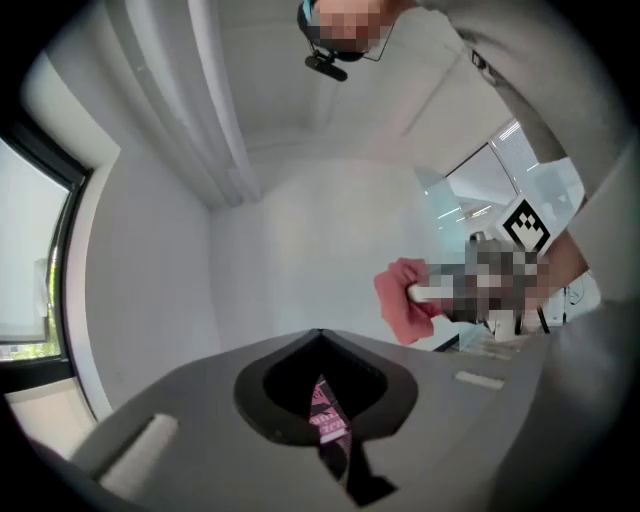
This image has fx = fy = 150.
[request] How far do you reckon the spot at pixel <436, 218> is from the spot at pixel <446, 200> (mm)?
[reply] 445 mm.
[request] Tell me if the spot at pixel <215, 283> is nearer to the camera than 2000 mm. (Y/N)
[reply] Y.
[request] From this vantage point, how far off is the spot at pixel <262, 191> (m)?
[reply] 1.353 m.
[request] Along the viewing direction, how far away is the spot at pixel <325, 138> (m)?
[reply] 1.603 m.
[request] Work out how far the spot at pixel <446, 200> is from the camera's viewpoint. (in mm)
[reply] 1642 mm.
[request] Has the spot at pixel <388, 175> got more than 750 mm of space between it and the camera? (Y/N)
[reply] Y.
